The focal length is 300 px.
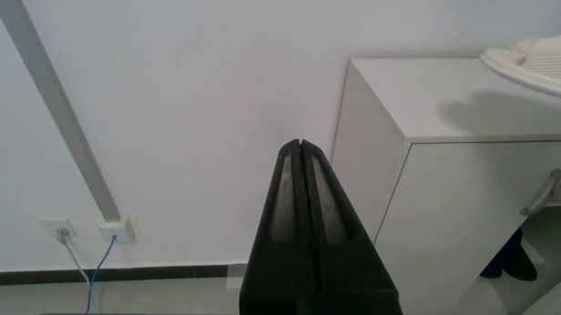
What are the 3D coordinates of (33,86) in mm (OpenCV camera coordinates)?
(-440, -126, 528)

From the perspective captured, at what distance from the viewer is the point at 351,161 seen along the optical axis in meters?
0.541

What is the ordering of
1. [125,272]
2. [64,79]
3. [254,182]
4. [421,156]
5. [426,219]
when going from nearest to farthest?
[421,156] → [426,219] → [64,79] → [254,182] → [125,272]

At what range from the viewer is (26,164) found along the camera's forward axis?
0.636 m

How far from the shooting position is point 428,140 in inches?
13.18

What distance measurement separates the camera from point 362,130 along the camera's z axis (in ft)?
1.551

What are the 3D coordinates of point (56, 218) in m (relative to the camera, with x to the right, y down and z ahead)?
(-0.566, 0.156, 0.744)

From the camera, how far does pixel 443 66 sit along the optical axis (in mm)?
507

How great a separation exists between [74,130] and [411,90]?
0.604m

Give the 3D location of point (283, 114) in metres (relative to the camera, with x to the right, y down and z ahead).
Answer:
(0.006, -0.086, 0.605)

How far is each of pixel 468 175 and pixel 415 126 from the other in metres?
0.096

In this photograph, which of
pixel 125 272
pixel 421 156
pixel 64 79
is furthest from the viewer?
pixel 125 272

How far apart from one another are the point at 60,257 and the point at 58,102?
553mm

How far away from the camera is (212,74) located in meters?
0.542

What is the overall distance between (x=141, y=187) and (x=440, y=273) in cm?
64.5

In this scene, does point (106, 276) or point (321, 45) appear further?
point (106, 276)

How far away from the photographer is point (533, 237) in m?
0.694

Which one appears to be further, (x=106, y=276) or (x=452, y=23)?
(x=106, y=276)

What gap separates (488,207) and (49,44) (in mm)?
719

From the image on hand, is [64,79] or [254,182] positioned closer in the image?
[64,79]

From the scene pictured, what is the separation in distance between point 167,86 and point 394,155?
0.411 meters

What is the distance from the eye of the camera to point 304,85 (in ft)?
1.870

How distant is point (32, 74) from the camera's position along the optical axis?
498mm
